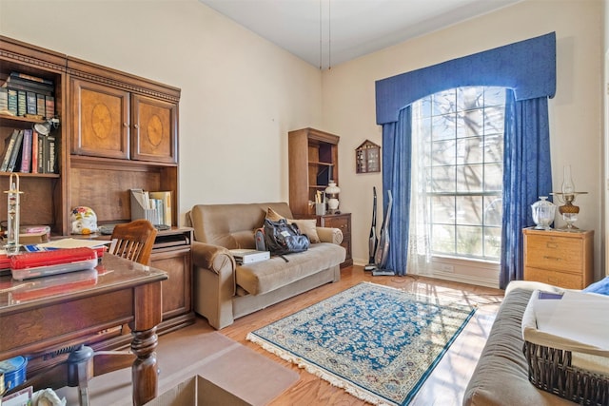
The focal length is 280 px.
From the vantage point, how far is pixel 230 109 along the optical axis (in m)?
3.44

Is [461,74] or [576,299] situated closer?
[576,299]

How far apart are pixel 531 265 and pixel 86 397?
3.45 meters

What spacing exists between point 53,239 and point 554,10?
15.9 ft

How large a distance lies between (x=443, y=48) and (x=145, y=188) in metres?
3.87

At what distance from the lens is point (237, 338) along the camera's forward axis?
2133 millimetres

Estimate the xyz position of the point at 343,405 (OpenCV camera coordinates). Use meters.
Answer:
(0.20, 1.04, 1.45)

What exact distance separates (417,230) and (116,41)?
12.8ft

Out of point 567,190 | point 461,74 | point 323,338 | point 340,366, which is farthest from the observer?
point 461,74

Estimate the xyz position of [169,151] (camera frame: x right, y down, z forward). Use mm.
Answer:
(-1206, -460, 2531)

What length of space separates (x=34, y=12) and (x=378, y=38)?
358 centimetres

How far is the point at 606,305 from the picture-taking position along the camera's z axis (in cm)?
103

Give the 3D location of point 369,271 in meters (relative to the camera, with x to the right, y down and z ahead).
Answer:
(0.91, 0.96, 3.96)

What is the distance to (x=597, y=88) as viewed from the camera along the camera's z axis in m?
2.70

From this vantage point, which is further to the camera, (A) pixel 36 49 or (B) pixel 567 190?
(B) pixel 567 190

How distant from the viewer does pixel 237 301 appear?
2.42 metres

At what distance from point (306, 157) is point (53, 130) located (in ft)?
8.92

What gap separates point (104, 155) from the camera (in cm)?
212

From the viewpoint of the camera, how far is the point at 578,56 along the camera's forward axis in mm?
2773

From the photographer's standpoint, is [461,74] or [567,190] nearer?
[567,190]

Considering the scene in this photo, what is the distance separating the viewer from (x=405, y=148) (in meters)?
3.82

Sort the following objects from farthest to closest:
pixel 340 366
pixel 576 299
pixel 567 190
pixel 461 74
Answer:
pixel 461 74, pixel 567 190, pixel 340 366, pixel 576 299

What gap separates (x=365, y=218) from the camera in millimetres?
4320
